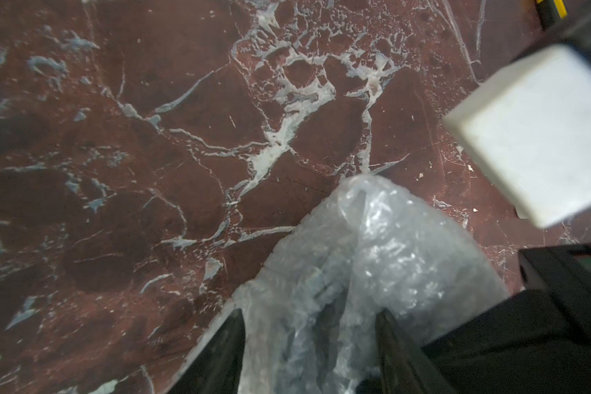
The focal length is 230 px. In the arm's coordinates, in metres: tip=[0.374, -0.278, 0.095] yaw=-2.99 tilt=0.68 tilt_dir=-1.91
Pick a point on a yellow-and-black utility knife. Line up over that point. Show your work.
Yellow-and-black utility knife: pixel (552, 10)
Spot straight below the gripper: (270, 274)
Gap right in the picture: about 0.344 m
Gap up in the picture: about 0.277 m
Picture right, in the arm's axes = (cos(yaw), sin(yaw)) = (cos(-2.99), sin(-2.99)) = (-0.989, -0.151)
Picture up, in the arm's axes = (-sin(yaw), cos(yaw)) = (0.151, -0.989)
Move = gap right * picture right + gap up * picture up = 0.344 * (-0.989, -0.151) + 0.277 * (0.151, -0.989) = (-0.298, -0.326) m
New position = tip + move = (0.374, -0.278) + (-0.298, -0.326) = (0.076, -0.604) m
Length of the move = sqrt((-0.298)^2 + (-0.326)^2) = 0.442 m
Lined up to begin with (within 0.02 m)? 0.442 >= 0.02, so no
